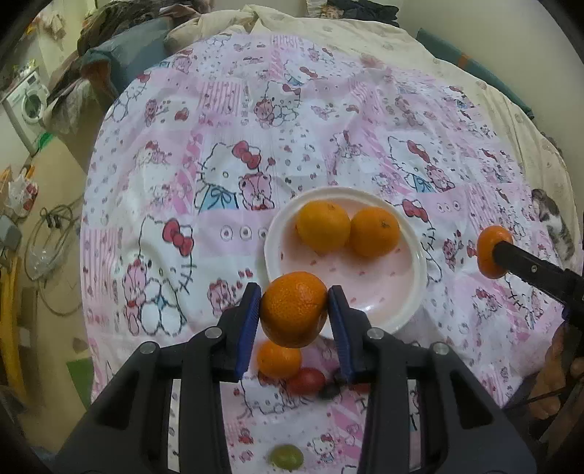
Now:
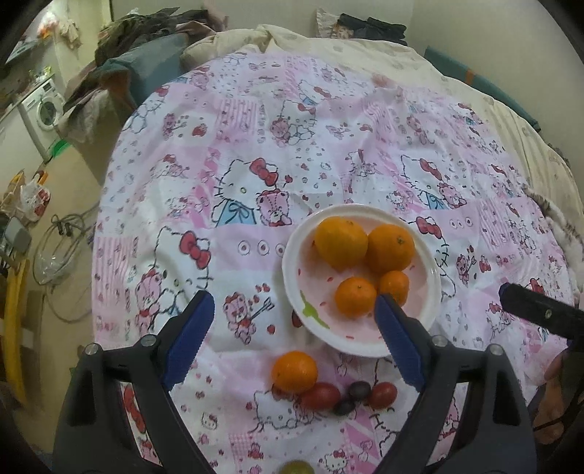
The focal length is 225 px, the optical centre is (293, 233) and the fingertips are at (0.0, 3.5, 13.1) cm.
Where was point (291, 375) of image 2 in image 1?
[275, 361]
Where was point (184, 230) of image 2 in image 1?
[167, 218]
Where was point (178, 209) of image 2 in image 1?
[160, 197]
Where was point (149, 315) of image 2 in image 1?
[136, 306]
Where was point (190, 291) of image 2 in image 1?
[175, 280]
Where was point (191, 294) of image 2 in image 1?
[175, 283]
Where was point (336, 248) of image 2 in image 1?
[317, 232]
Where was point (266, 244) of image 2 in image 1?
[249, 228]
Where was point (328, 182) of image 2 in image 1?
[312, 164]
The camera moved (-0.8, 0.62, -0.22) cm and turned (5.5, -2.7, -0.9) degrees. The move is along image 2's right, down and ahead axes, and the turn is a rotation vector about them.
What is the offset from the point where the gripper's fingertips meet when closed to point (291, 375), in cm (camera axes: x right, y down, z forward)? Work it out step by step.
In image 1: (275, 361)
Lens distortion: too large to triangulate
Estimated depth ≈ 16.7 cm
Right of the camera ≈ -0.1 cm
Down from the camera ≈ 12.3 cm
From the fingertips = (right, down, depth) - fingertips = (-0.1, 12.3, 16.7) - (0.0, 3.5, 13.1) = (-0.1, 8.8, 3.6) cm
Would the fingertips close on that exact spot? no
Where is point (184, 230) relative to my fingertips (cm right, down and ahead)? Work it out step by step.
In image 1: (167, 218)
Lens distortion: too large to triangulate
Estimated depth ≈ 24.3 cm
Right of the camera ≈ -12.8 cm
Down from the camera ≈ -0.4 cm
From the fingertips = (right, down, depth) - fingertips = (-12.8, -0.4, 24.3) - (0.0, 3.5, 13.1) = (-12.8, -3.9, 11.2) cm
Would the fingertips close on that exact spot? no
